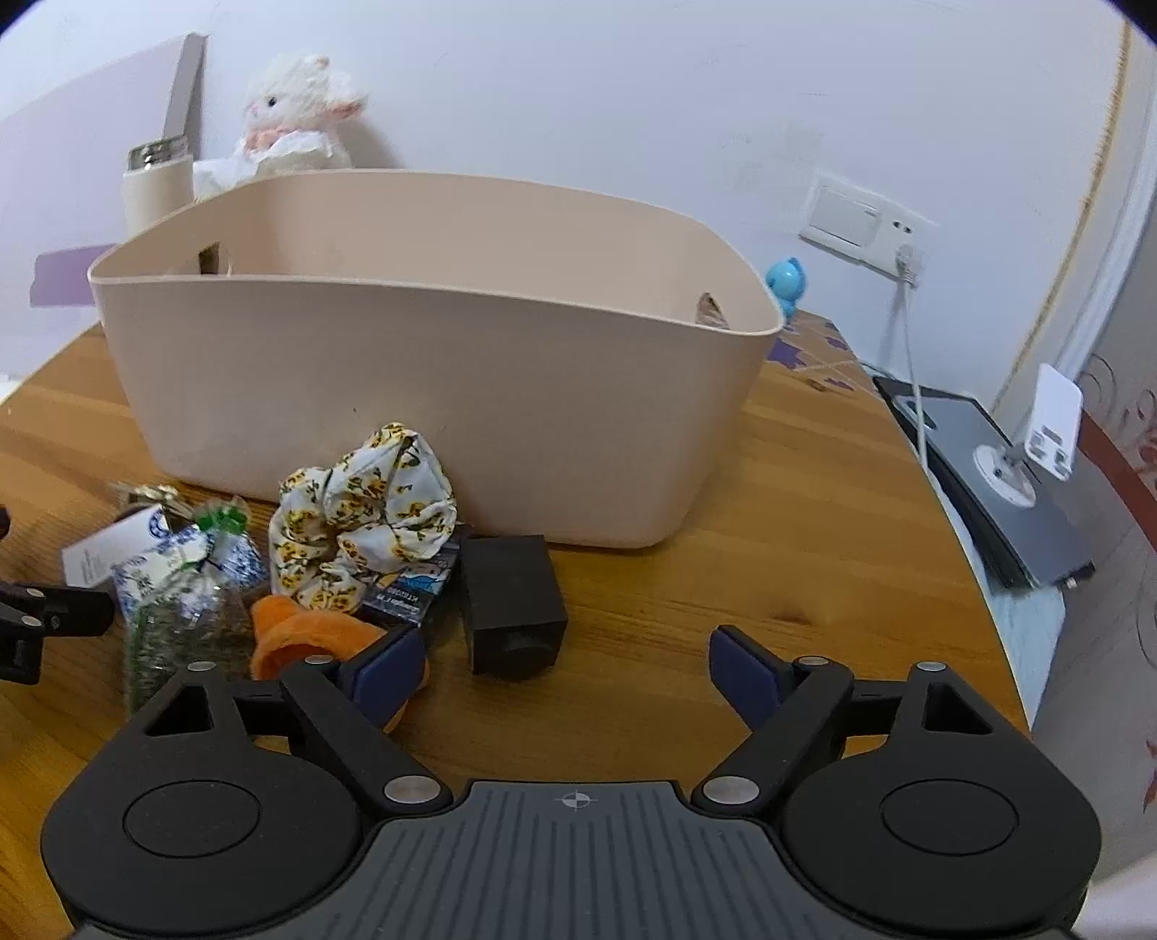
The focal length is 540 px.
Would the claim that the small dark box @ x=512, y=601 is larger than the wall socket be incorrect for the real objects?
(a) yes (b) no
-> (a)
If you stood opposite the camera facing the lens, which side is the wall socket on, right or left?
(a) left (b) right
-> (a)
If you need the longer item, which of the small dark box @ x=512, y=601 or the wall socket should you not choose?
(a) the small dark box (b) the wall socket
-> (a)
